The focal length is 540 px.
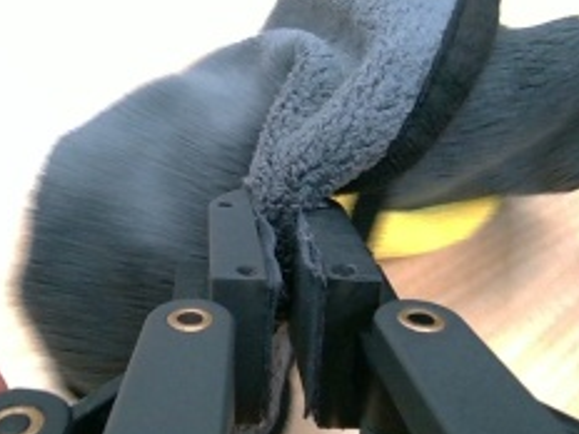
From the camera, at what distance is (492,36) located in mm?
126

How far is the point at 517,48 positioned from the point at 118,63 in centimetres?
17.8

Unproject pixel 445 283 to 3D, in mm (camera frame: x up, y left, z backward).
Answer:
(-23, -52, -191)

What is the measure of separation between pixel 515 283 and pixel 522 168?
0.047 m

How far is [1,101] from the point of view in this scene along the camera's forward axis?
0.225 metres

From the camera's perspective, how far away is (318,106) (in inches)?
4.40

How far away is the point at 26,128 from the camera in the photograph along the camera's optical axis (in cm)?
21.6

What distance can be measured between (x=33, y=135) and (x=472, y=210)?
16.9 centimetres

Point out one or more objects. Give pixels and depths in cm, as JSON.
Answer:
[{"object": "cloth", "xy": [150, 190], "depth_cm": 12.3}]

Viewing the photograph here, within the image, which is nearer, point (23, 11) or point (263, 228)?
point (263, 228)

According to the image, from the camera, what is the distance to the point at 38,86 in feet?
0.771

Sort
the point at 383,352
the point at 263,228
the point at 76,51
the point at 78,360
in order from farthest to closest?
the point at 76,51 → the point at 78,360 → the point at 263,228 → the point at 383,352

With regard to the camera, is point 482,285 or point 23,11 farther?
point 23,11

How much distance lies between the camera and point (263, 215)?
0.107 meters

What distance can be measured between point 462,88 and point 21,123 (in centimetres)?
17.7

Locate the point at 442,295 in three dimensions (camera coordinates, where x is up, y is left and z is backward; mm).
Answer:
(-26, -50, -188)

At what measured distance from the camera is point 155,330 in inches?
2.71

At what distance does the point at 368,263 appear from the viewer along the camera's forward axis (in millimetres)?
85
